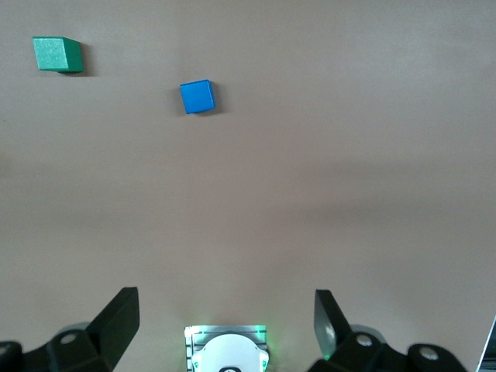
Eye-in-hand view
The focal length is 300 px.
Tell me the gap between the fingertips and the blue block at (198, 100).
Approx. 41.5 cm.
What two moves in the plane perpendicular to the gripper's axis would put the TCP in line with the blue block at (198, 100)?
Left 7.3 cm / up 16.7 cm.
